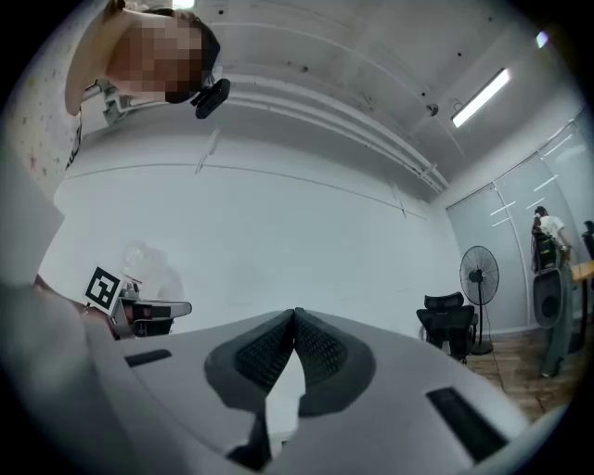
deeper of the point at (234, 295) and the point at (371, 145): point at (371, 145)
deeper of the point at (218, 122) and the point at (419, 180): point at (419, 180)
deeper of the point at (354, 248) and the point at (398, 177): point at (398, 177)
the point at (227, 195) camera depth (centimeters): 97
